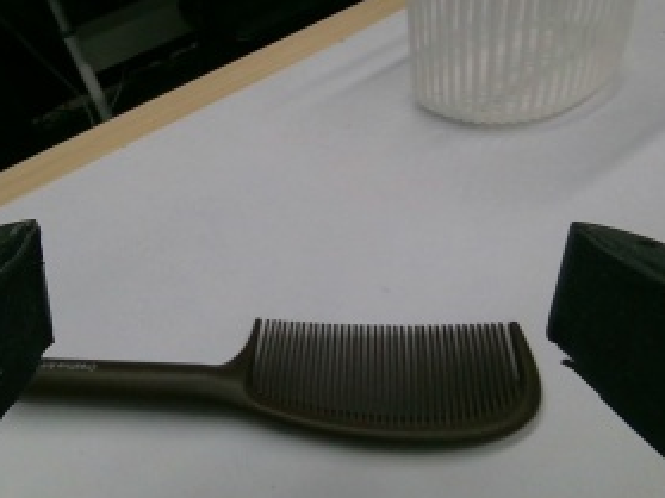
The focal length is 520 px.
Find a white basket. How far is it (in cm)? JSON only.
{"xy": [520, 15], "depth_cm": 24.5}
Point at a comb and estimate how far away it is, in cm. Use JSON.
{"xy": [434, 384], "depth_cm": 18.7}
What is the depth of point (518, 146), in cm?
27.8
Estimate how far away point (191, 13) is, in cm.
124.4
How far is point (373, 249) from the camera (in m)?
0.246
